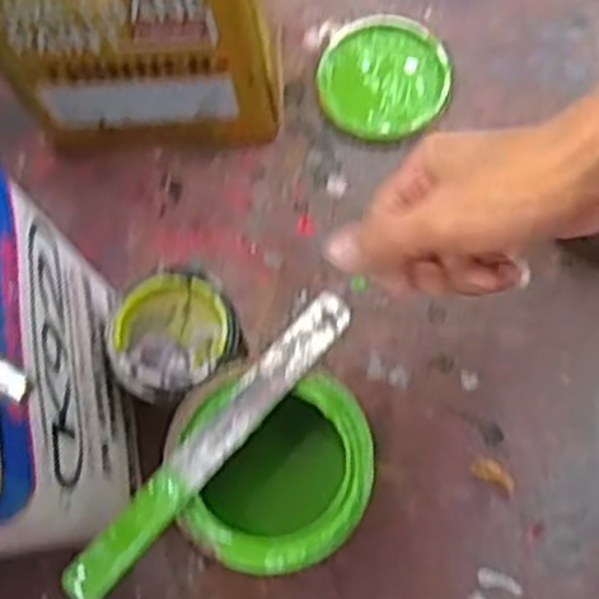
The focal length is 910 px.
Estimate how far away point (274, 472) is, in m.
0.480
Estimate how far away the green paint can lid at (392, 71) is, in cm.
64.8
